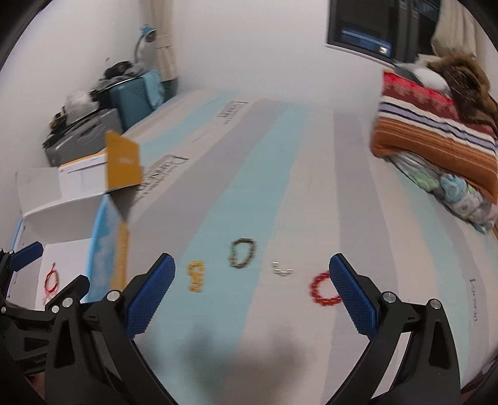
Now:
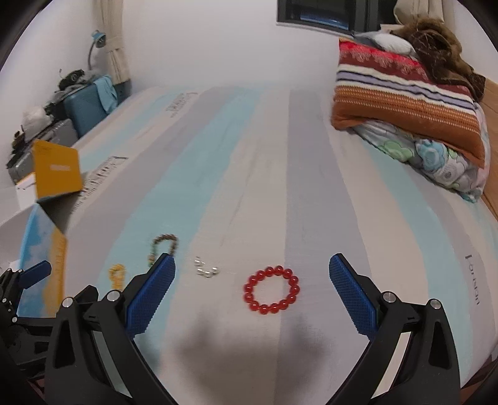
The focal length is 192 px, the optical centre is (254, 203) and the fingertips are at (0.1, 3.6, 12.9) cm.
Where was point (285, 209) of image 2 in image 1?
[338, 225]
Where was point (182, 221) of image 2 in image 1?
[257, 226]
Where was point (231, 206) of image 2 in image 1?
[297, 218]
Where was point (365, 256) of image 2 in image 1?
[394, 270]
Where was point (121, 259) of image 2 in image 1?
[200, 256]
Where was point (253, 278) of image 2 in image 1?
[317, 278]
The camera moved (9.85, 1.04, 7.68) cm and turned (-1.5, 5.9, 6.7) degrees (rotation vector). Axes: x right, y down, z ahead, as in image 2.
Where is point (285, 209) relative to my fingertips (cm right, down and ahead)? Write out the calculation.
In image 1: (338, 225)
Lens distortion: too large to triangulate
Estimated depth ≈ 36.0 cm
Right of the camera = (x - centre x) × depth / focal length = (285 - 254) × 36.0 / 192 = 5.8 cm
Down from the camera = (y - centre y) × depth / focal length = (209 - 203) × 36.0 / 192 = 1.1 cm
From the fingertips = (right, down, depth) - fingertips = (5.8, 1.1, 36.0) - (0.1, 3.6, 12.9) = (5.7, -2.5, 23.1) cm
If I closed now, would that point be between the fingertips? no
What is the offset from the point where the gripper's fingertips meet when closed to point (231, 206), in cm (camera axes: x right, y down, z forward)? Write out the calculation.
In image 1: (297, 218)
Lens distortion: small
With the camera's turn undone = (297, 218) rotated by (1.5, -5.9, -6.7) degrees = (278, 209)
Disparity in x = 278 - 231 = 47 px
Pixels from centre = 278 - 254 = 24 px
Depth = (focal length × move right - pixels from centre × move ahead) / disparity = (192 × 9.85 - 24 × 7.68) / 47 = (1891.2 - 184.32) / 47 = 1706.88 / 47 = 36.3 cm
Right of the camera = (x - centre x) × depth / focal length = (231 - 254) × 36.3 / 192 = -4.3 cm
Down from the camera = (y - centre y) × depth / focal length = (206 - 203) × 36.3 / 192 = 0.6 cm
From the fingertips = (right, down, depth) - fingertips = (-4.3, 0.6, 36.3) - (0.1, 3.6, 12.9) = (-4.4, -3.0, 23.4) cm
If I closed now, would that point be between the fingertips? no
